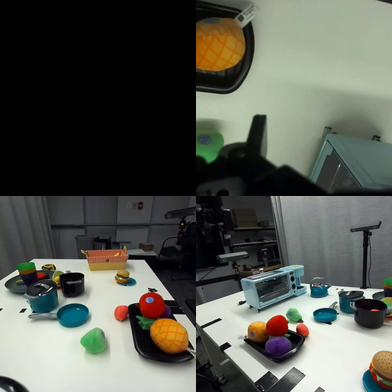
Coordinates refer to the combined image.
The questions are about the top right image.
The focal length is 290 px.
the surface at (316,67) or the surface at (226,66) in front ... the surface at (226,66)
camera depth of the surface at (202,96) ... 537 mm
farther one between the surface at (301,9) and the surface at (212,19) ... the surface at (301,9)
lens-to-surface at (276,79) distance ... 567 mm
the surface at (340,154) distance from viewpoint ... 569 mm
